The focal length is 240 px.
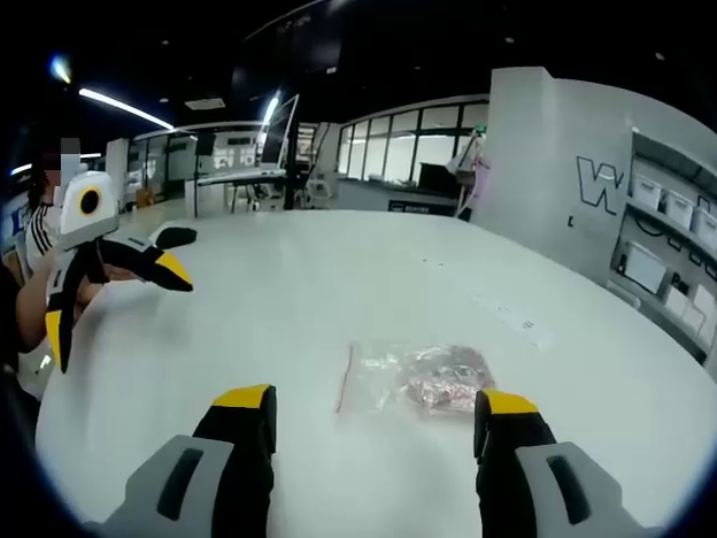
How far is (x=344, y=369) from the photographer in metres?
0.193

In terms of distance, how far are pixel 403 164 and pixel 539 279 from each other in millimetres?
4423

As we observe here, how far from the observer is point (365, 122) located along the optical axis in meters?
4.810

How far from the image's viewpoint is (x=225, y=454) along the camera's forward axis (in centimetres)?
4.9

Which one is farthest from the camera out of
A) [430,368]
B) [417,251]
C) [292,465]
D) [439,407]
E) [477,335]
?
[417,251]

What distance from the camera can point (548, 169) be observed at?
163.7cm

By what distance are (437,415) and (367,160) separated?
554.9 cm

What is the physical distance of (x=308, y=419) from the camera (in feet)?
0.470

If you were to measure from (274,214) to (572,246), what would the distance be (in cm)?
237.5

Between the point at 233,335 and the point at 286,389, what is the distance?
8.7cm

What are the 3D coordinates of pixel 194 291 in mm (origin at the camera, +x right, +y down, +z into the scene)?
(-222, 28, 272)

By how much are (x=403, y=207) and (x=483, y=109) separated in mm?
2529

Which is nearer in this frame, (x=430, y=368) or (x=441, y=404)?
(x=441, y=404)

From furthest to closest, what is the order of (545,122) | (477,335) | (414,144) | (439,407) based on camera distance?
(414,144), (545,122), (477,335), (439,407)

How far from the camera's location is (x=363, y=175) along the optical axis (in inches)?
201.34

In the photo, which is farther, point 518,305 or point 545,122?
point 545,122

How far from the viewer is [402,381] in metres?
0.185

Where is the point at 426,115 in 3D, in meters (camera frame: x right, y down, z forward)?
(1.227, -2.846, 3.681)

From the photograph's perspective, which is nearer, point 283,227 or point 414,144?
point 283,227

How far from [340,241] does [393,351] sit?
33.2 centimetres

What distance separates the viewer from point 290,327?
0.237 m

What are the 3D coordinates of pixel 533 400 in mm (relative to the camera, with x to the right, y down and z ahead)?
(162, 121, 155)

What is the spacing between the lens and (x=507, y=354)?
0.218 meters
